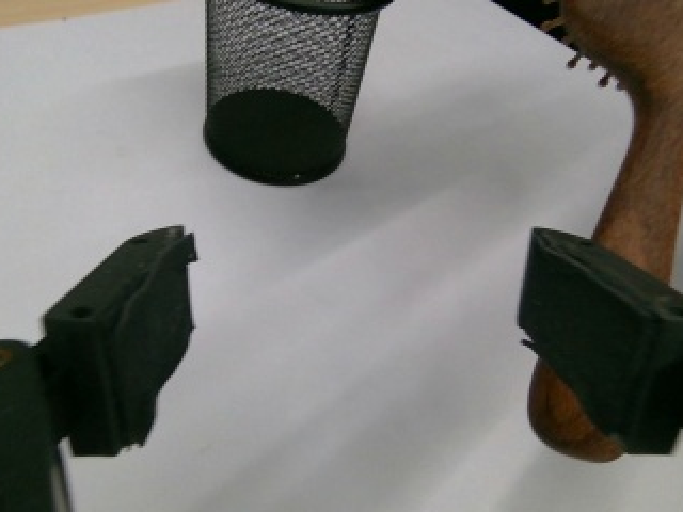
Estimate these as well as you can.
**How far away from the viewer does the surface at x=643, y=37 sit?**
Around 138 millimetres.

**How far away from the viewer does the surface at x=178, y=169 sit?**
Around 242 millimetres.

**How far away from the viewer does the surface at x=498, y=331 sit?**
Around 221 millimetres.

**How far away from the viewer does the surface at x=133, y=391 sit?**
Around 72 millimetres.

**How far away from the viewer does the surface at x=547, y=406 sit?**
Around 122 millimetres.

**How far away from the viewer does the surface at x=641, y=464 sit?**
Around 194 millimetres.

